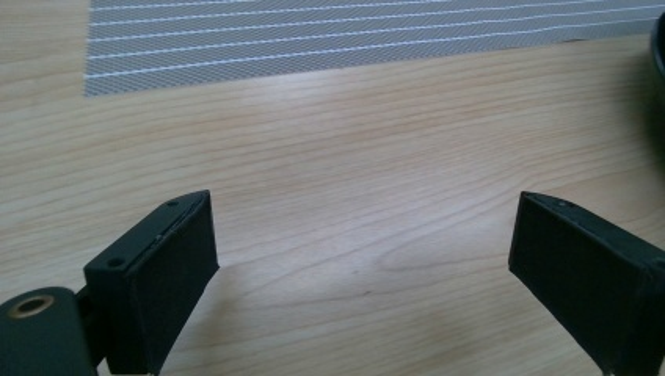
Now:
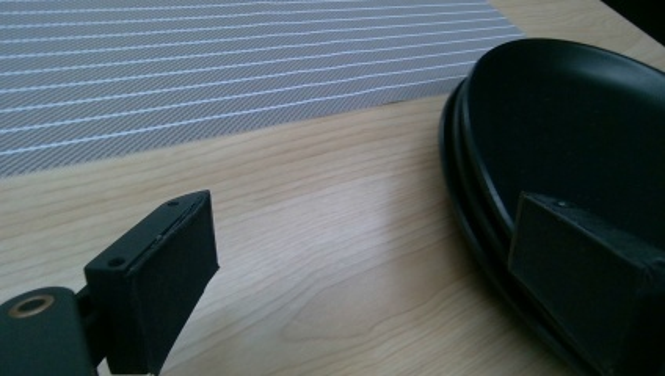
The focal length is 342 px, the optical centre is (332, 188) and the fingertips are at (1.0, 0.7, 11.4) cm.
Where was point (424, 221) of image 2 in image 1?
[627, 147]
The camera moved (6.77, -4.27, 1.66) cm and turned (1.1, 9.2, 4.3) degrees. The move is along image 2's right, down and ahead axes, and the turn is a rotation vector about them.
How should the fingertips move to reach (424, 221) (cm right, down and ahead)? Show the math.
Match in image 1: (627, 147)
Lens distortion: small
With the camera's turn undone = (627, 147) rotated by (-1.1, -9.2, -4.3) degrees = (539, 140)
Disparity in x = 539 - 424 = 115 px
Pixels from centre = 539 - 332 = 207 px
Depth = (focal length * move right - pixels from centre * move ahead) / disparity = (342 * 6.77 - 207 * 1.66) / 115 = (2315.34 - 343.62) / 115 = 1971.72 / 115 = 17.1 cm
Right of the camera = (x - centre x) * depth / focal length = (424 - 332) * 17.1 / 342 = 4.6 cm
Down from the camera = (y - centre y) * depth / focal length = (221 - 188) * 17.1 / 342 = 1.7 cm
Offset = (right, down, depth) - fingertips = (4.6, 1.7, 17.1) - (1.0, 0.7, 11.4) = (3.6, 1.0, 5.7) cm
Would closing now pinch that exact spot? no
